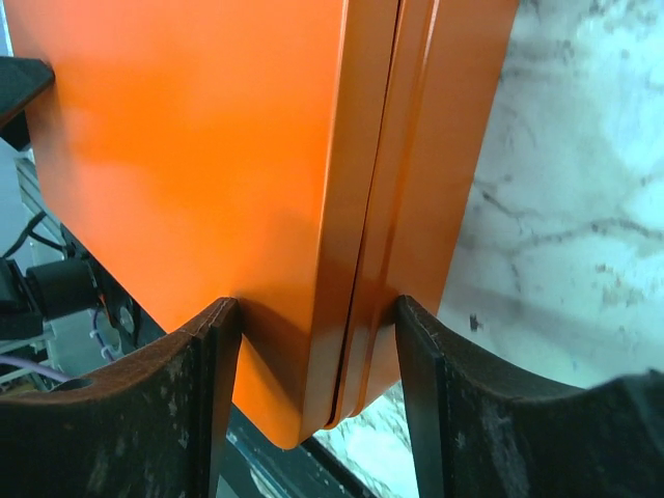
Horizontal alignment with the orange box at 188,136 requires moving which way, left or right?
=> Left
how far in front of the tool tip is the orange box at 188,136, along the approach
=> Approx. 44 mm
